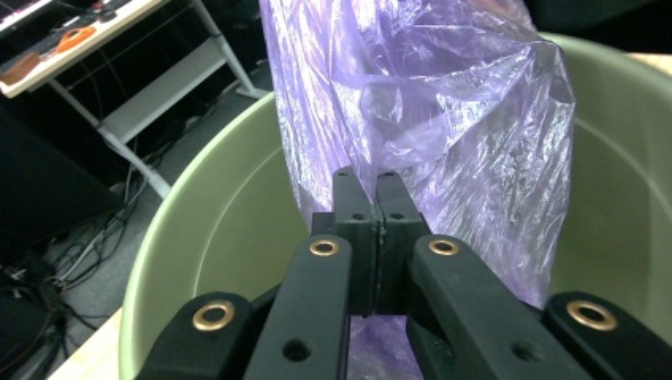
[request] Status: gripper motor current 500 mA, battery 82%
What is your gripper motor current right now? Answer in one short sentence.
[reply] My gripper motor current is 500 mA.
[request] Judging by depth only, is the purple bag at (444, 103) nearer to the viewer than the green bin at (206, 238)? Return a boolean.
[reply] true
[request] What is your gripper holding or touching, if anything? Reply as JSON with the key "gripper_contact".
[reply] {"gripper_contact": "purple plastic bag"}
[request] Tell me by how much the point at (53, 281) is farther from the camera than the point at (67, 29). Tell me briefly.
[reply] 0.19 meters.
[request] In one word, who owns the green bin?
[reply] Unknown
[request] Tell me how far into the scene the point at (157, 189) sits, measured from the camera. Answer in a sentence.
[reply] The camera is 1.71 meters from the point at (157, 189).
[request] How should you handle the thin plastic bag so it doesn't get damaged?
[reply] Lift slowly, without tugging or snagging it.
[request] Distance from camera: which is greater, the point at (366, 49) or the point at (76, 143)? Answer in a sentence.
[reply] The point at (76, 143) is the farther one.
